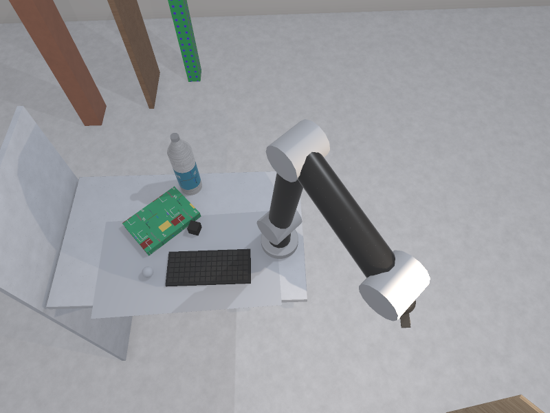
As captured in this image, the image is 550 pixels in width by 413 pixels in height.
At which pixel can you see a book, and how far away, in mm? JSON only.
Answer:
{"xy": [161, 220], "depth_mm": 1575}

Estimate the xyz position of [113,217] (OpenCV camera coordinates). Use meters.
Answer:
(-0.632, 0.042, 1.622)

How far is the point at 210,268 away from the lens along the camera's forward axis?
1.489 m

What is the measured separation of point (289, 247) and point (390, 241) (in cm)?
126.0

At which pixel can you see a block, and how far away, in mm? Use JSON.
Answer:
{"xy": [194, 228], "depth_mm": 1548}

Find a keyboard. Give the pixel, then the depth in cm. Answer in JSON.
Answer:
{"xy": [208, 268], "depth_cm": 148.9}

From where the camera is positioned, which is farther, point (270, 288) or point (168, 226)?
point (168, 226)

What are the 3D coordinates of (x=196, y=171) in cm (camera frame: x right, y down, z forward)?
(-29.8, -13.3, 158.8)

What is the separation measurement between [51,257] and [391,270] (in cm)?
125.0

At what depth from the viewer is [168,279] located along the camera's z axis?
1473mm

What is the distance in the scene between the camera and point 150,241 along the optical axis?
153.2 cm

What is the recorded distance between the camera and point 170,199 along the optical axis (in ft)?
5.319

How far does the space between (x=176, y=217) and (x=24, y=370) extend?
4.679ft

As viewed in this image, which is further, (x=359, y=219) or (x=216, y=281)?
(x=216, y=281)

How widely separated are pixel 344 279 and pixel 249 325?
61.4 cm

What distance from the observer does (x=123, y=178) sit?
67.47 inches

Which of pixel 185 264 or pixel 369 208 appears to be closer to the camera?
pixel 185 264

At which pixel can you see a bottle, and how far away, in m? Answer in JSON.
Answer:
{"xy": [184, 165], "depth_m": 1.499}

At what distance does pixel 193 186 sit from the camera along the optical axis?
1.621 metres

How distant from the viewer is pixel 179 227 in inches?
61.39

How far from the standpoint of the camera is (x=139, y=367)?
2221 mm
